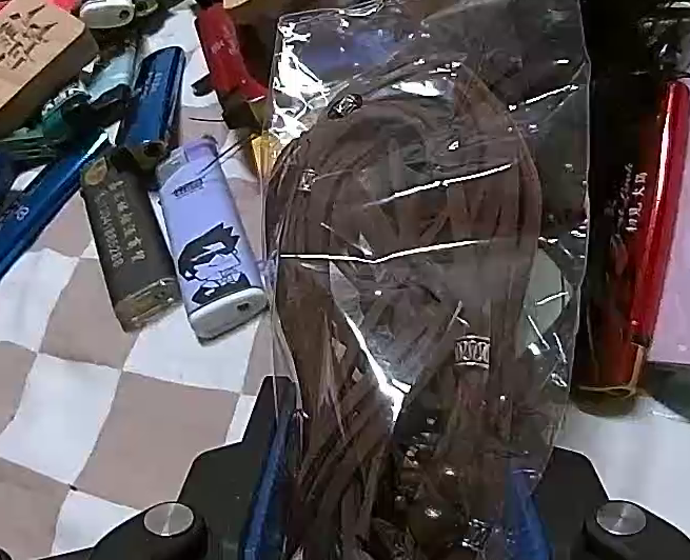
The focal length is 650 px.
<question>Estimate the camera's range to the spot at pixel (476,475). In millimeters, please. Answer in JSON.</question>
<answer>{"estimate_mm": 104}</answer>
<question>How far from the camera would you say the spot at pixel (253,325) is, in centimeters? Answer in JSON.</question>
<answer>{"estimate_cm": 17.9}</answer>
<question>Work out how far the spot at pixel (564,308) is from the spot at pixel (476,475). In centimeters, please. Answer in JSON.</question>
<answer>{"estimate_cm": 3.3}</answer>
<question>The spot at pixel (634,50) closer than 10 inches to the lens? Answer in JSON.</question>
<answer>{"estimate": true}</answer>
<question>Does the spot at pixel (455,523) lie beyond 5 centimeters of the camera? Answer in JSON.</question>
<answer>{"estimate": true}</answer>
